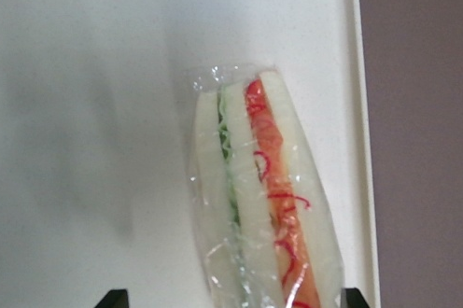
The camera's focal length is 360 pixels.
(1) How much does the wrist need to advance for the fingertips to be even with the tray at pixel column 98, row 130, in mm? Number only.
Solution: 54
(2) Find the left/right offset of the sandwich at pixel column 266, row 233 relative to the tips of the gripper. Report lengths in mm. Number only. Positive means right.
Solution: 12
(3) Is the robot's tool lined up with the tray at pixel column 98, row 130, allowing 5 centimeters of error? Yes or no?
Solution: No.
